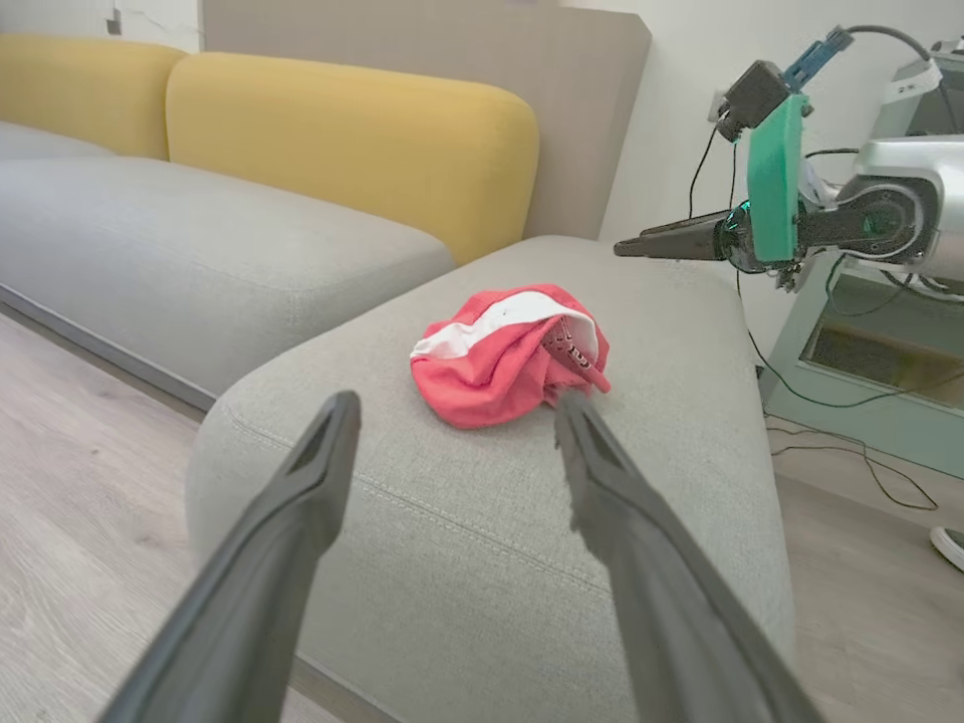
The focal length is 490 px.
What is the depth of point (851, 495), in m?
1.068
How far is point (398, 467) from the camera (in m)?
0.407
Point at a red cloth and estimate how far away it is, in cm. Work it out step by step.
Pixel: (515, 352)
Endpoints: (415, 380), (596, 326)
Size in pixels = sqrt((596 - 415)^2 + (380 - 326)^2) = 189 px
Physical size: about 17.0 cm
Depth = focal length * physical size / size in pixels = 490 * 17.0 / 189 = 44.1 cm
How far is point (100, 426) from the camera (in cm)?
88.2
